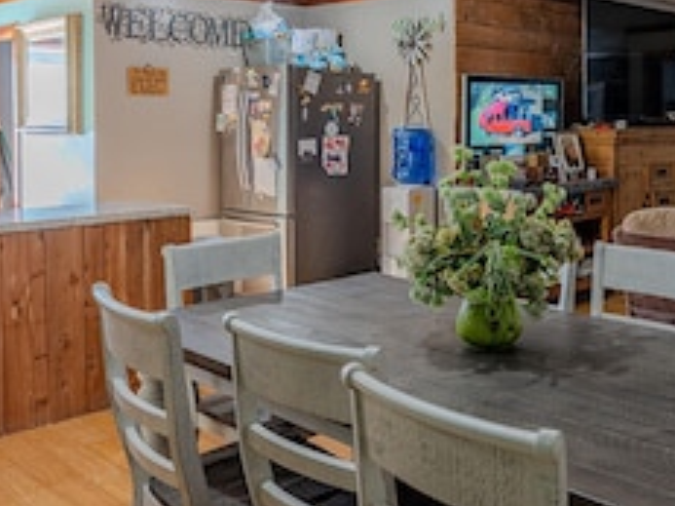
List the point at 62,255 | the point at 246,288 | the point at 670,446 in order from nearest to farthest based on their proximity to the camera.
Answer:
the point at 670,446 → the point at 62,255 → the point at 246,288

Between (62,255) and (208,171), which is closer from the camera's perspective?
(62,255)

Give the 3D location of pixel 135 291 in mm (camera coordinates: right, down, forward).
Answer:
(-847, 141, 4146)

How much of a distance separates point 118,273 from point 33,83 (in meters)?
2.90

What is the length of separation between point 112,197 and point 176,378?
405 centimetres

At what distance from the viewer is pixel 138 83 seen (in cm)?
582

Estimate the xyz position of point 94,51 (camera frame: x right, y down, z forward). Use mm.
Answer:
(-1453, -1268, 5643)

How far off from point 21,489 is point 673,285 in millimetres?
2334

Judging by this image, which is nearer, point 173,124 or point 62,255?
point 62,255

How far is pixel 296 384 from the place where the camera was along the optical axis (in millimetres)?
1698

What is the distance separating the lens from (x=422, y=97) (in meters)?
5.90

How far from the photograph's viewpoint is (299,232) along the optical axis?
5.70 metres

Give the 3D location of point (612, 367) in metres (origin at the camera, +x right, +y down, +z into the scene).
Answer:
(0.63, 0.26, 1.96)

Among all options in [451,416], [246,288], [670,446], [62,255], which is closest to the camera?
[451,416]

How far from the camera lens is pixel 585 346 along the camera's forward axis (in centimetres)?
213

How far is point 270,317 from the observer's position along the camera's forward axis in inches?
99.6

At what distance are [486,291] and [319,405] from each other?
1.86 ft

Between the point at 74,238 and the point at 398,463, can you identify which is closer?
the point at 398,463

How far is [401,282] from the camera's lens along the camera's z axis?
9.34 feet

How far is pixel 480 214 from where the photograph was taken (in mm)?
2083

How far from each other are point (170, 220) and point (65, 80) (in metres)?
2.13

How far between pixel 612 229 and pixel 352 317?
396 centimetres

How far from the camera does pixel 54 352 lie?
402 cm
